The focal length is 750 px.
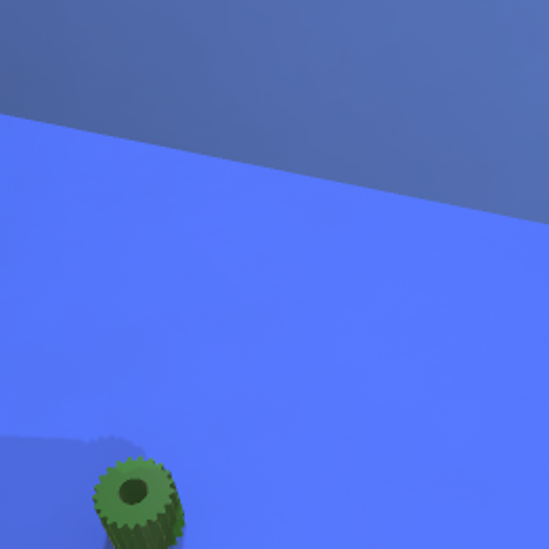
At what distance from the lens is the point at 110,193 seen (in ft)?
1.31

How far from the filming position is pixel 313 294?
0.33 metres

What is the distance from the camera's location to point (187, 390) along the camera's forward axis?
0.30 m

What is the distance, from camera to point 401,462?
0.881ft

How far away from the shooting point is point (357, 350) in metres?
0.31

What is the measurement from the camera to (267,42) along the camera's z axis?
2.414 feet

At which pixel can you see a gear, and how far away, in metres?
(143,520), 0.230 metres
